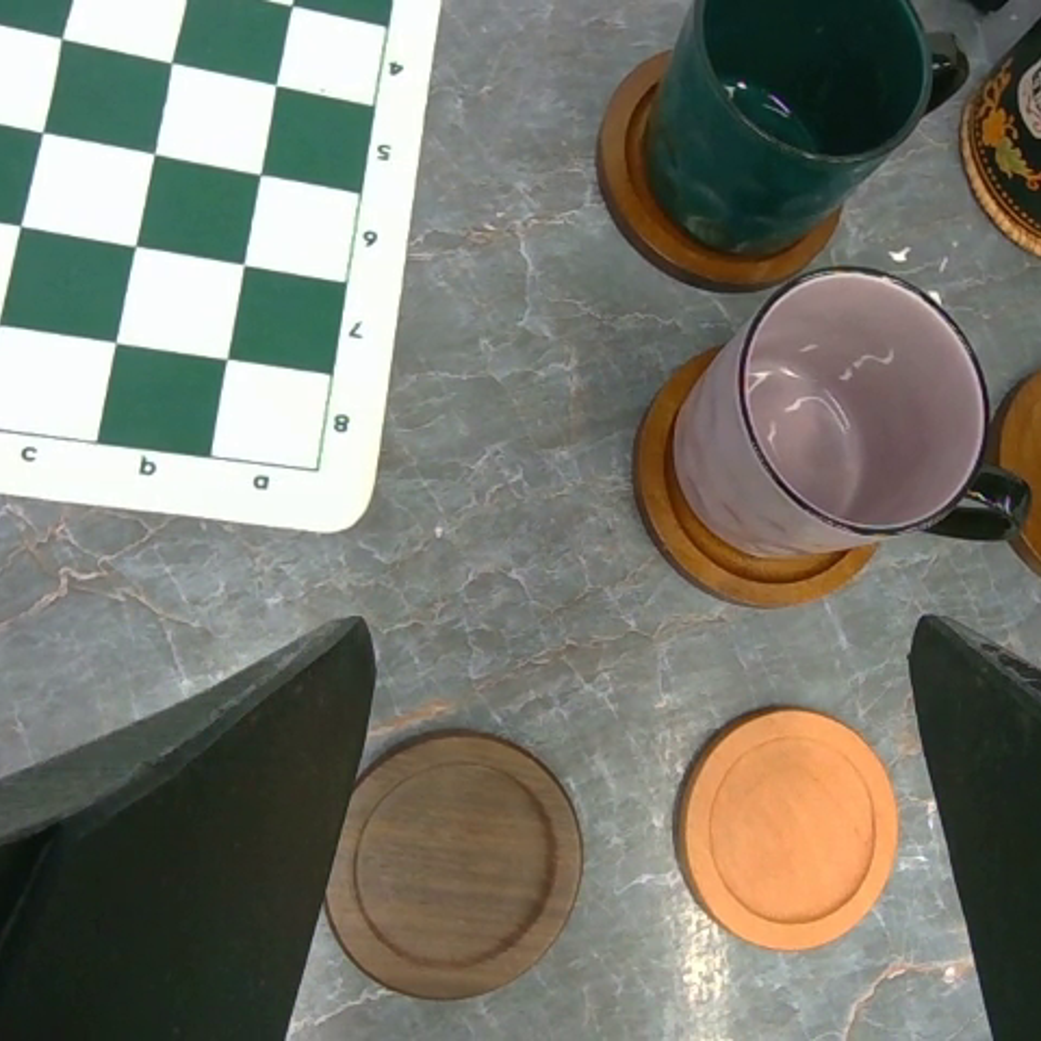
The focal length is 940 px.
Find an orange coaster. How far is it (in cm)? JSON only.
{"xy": [788, 823], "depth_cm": 36.1}
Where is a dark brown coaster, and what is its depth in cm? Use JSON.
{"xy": [723, 272], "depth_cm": 38.7}
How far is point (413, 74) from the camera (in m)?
0.375
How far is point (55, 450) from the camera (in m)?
0.319
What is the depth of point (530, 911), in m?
0.330
